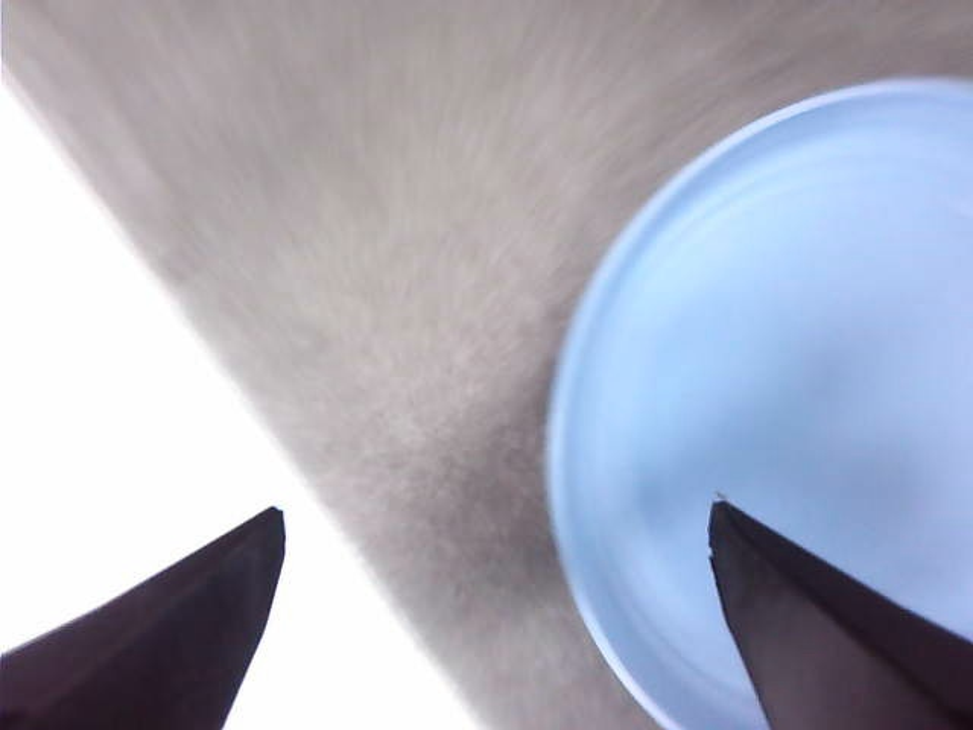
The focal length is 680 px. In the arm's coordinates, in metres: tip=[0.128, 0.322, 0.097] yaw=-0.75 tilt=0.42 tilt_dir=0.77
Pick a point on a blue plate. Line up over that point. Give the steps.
Blue plate: at (768, 353)
Where the gripper would land: (494, 477)
Error right in the picture ≈ 0.076 m
Error up in the picture ≈ 0.036 m
Picture right, in the arm's axes = (cos(yaw), sin(yaw)) = (cos(-0.75), sin(-0.75)) = (0.732, -0.682)
Picture up, in the arm's axes = (-sin(yaw), cos(yaw)) = (0.682, 0.732)
Move = error right × picture right + error up × picture up = 0.076 × (0.732, -0.682) + 0.036 × (0.682, 0.732) = (0.080, -0.025) m
Target = tip + move = (0.128, 0.322) + (0.080, -0.025) = (0.208, 0.297) m
Length of the move = √(0.080² + (-0.025)²) = 0.084 m
Already lined up (within 0.02 m)? 0.084 ≥ 0.02, so no
